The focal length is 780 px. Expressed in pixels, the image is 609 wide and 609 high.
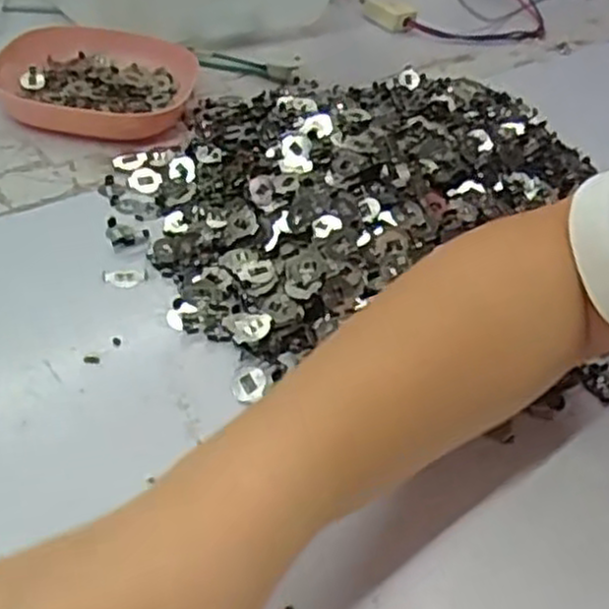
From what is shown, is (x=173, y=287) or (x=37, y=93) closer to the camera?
(x=173, y=287)

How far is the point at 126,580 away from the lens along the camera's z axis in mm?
190

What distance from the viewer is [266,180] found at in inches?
17.28

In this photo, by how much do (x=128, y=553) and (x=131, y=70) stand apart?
1.473ft

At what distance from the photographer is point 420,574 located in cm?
30.4

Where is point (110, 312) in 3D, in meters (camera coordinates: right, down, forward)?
(-0.095, 0.003, 0.376)

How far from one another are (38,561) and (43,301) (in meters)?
0.20

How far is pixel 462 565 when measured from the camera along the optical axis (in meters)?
0.31

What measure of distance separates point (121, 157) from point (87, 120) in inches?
1.35

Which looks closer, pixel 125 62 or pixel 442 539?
pixel 442 539

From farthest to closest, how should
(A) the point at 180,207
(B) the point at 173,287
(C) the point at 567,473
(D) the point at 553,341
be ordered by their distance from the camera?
(A) the point at 180,207 → (B) the point at 173,287 → (C) the point at 567,473 → (D) the point at 553,341

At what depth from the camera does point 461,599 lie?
0.30m

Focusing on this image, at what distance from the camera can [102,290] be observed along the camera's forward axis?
38.7cm

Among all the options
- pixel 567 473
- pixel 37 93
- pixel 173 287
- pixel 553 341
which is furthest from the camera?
pixel 37 93

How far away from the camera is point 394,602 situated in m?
0.29

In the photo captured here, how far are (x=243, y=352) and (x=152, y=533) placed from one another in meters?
0.17

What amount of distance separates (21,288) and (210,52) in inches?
12.73

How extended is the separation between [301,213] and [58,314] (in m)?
0.13

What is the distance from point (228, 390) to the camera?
1.151 ft

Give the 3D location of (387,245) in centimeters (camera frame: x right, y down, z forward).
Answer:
(4.2, -3.2, 41.2)

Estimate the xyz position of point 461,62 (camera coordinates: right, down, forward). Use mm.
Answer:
(141, -221, 702)

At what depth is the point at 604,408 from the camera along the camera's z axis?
1.283 ft

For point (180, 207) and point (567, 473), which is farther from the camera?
point (180, 207)
